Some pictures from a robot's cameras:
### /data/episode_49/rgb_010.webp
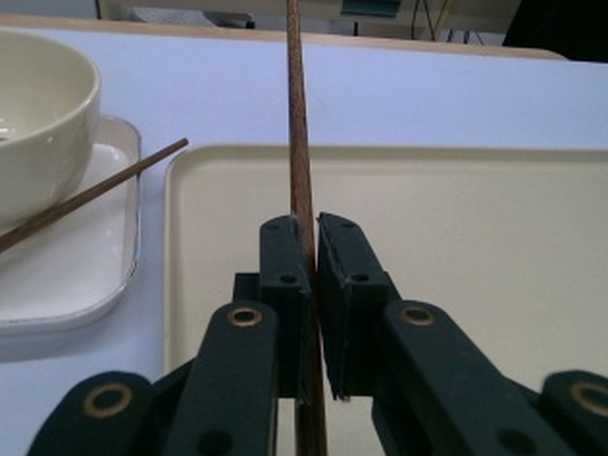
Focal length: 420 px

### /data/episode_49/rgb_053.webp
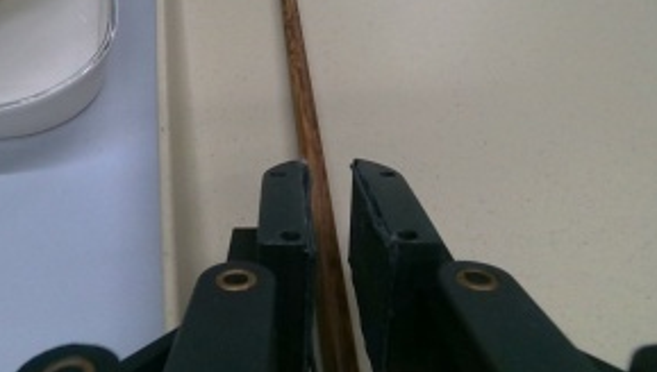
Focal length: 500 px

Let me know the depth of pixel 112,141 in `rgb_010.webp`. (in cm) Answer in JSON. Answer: {"value_cm": 25.1}
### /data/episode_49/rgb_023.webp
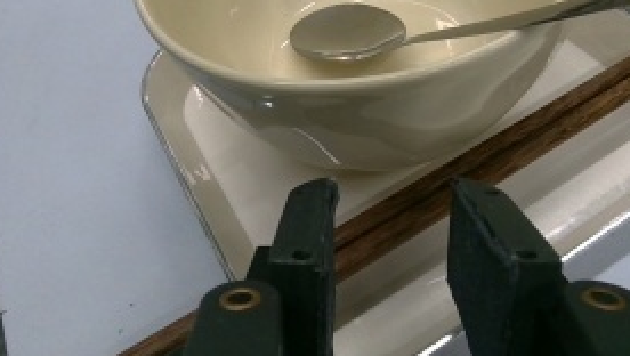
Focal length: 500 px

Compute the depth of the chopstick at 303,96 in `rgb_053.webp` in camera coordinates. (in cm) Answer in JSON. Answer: {"value_cm": 14.7}
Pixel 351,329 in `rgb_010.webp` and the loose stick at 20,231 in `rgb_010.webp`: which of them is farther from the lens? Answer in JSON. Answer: {"value": "loose stick at 20,231 in `rgb_010.webp`"}
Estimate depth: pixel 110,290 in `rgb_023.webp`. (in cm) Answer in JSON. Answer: {"value_cm": 16.1}
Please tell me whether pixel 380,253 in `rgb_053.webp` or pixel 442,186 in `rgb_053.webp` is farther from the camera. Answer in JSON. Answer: {"value": "pixel 442,186 in `rgb_053.webp`"}
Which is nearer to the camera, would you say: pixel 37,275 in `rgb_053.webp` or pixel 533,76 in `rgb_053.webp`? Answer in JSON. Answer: {"value": "pixel 37,275 in `rgb_053.webp`"}
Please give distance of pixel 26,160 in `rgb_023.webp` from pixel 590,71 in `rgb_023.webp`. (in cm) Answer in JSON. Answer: {"value_cm": 21.3}
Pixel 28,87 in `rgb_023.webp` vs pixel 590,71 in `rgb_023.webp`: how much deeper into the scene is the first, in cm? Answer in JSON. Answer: {"value_cm": 6.0}
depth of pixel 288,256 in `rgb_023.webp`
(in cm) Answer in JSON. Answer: {"value_cm": 7.5}
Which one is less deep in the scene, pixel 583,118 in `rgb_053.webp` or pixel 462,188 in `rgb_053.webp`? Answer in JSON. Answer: {"value": "pixel 462,188 in `rgb_053.webp`"}
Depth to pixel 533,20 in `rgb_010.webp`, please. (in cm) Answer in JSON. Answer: {"value_cm": 127.1}
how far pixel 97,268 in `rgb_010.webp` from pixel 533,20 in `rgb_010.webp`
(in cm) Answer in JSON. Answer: {"value_cm": 146.4}
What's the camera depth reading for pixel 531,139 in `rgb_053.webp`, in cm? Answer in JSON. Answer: {"value_cm": 15.2}
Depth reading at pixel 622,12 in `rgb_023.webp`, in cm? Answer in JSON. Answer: {"value_cm": 17.5}
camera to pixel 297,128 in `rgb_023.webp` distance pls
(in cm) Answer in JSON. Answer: {"value_cm": 11.5}
